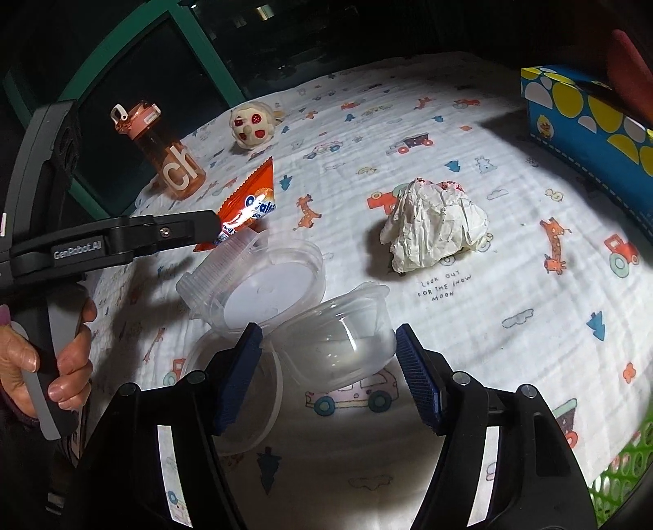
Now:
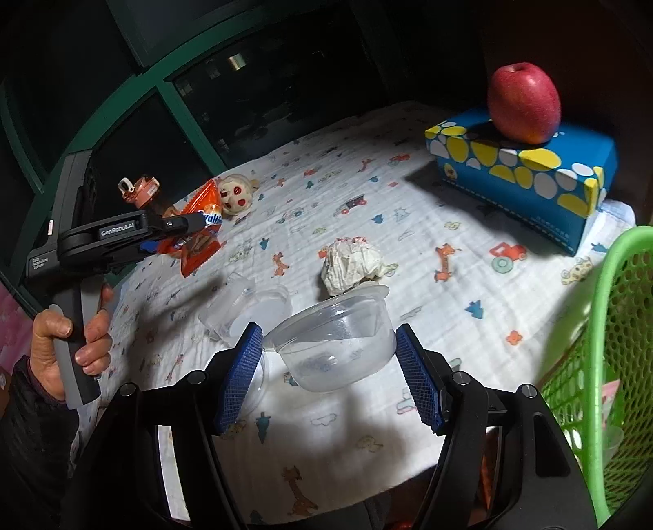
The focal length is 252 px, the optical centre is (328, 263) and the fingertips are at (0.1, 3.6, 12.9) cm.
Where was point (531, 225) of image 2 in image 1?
[638, 221]
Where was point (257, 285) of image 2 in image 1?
[272, 239]
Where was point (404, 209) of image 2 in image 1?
[488, 159]
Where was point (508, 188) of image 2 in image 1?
[622, 167]
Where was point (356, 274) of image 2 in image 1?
[450, 243]
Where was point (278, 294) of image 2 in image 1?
[303, 257]
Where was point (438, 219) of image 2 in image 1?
[535, 182]
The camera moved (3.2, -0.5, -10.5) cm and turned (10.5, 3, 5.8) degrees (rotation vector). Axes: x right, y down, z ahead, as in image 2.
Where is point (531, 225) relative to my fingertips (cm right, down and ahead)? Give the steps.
In image 1: (638, 221)
Lens distortion: too large to triangulate
Depth by eye ≈ 20.2 cm
Right of the camera ≈ 21.8 cm
Down from the camera ≈ -4.0 cm
From the fingertips = (right, down, depth) − fingertips = (21.8, -4.0, 20.2) − (0.1, 3.6, 12.9) = (21.7, -7.6, 7.3) cm
If I closed now, would that point be between the fingertips? no
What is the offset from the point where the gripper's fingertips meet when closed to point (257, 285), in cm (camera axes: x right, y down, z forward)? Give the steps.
In image 1: (272, 239)
Lens distortion: small
With the camera's turn undone = (272, 239) rotated by (-10.5, -3, -5.8) degrees = (258, 292)
Parallax in y = 292 − 285 = 7 px, too small to triangulate
Depth by eye ≈ 33.7 cm
Right of the camera ≈ -9.8 cm
Down from the camera ≈ 3.0 cm
From the fingertips = (right, down, depth) − fingertips = (-9.8, 3.0, 33.7) − (0.1, 3.6, 12.9) = (-9.9, -0.6, 20.8) cm
If I closed now, would that point be between the fingertips? no
